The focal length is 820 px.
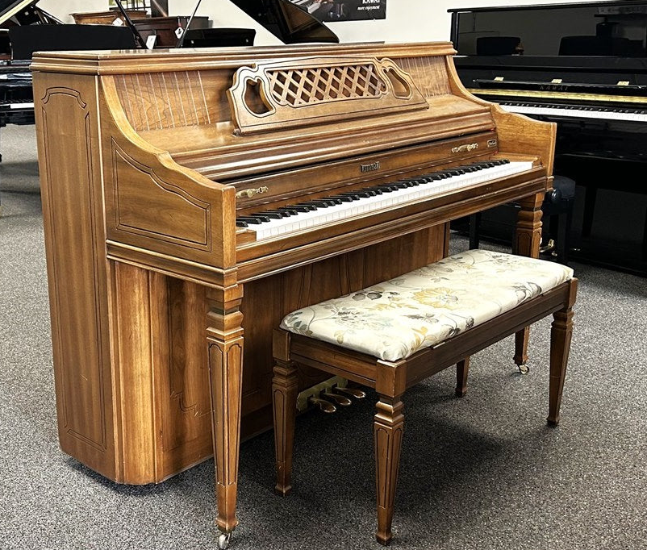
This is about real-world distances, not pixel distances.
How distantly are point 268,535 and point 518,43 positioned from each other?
337 centimetres

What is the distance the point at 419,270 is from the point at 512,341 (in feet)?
3.41

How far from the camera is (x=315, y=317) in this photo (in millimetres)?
1979

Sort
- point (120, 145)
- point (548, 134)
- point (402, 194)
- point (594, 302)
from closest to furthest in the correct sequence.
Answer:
point (120, 145) < point (402, 194) < point (548, 134) < point (594, 302)

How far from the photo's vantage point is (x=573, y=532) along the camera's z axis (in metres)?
2.02

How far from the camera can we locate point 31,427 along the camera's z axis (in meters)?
2.53

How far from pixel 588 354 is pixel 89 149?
2100mm

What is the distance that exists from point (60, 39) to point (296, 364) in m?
4.33

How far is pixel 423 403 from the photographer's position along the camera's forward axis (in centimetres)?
273

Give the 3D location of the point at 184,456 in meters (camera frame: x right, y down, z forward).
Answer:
(-0.38, 0.49, 2.23)

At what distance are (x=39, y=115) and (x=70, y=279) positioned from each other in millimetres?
414

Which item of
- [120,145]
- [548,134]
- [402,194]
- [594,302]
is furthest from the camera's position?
[594,302]

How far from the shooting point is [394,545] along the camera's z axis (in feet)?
6.39

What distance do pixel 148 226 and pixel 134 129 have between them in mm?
226

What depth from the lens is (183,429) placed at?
86.9 inches

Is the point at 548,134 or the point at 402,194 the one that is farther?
the point at 548,134

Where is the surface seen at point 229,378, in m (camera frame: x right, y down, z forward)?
(-0.21, 0.23, 1.81)

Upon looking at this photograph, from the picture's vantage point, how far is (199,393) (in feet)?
7.26

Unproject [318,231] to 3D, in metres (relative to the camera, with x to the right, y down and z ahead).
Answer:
(-0.01, -0.10, 1.91)

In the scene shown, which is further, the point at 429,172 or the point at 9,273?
the point at 9,273

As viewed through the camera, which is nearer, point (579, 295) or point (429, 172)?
point (429, 172)

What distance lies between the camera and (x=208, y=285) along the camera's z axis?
174cm

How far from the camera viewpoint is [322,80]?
2.30 metres
